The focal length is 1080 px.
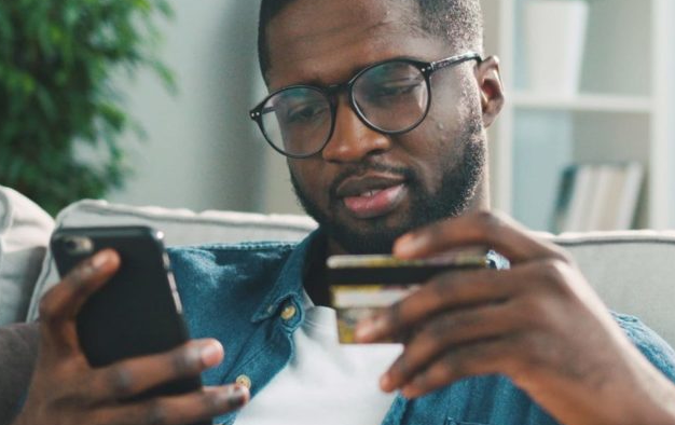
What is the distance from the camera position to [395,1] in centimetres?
125

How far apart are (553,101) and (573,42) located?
0.61 feet

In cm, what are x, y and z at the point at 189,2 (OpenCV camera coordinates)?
(-40, -57, 291)

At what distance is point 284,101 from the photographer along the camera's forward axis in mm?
1255

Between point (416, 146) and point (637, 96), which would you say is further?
point (637, 96)

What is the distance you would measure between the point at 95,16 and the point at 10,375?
4.61ft

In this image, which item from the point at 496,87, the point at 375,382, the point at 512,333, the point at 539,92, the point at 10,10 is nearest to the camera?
the point at 512,333

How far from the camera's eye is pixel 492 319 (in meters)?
0.68

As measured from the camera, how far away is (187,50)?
291 centimetres

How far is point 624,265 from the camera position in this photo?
131cm

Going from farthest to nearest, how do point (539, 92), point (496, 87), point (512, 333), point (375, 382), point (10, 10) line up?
point (539, 92) → point (10, 10) → point (496, 87) → point (375, 382) → point (512, 333)

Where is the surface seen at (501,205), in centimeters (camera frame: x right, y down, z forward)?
(43, -2, 279)

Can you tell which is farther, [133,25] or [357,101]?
[133,25]

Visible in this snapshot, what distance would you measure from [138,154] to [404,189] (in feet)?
5.91

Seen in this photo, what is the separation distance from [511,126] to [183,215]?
1724mm

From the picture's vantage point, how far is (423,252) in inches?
26.9

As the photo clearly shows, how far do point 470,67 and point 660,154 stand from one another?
1.77 m

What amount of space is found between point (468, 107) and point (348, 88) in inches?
6.6

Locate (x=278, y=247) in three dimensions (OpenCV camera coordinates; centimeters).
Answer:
(-8, 5, 138)

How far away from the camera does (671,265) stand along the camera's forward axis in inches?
50.6

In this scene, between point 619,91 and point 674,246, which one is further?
point 619,91

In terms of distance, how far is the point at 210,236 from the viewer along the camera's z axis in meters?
1.54

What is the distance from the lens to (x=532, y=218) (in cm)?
327
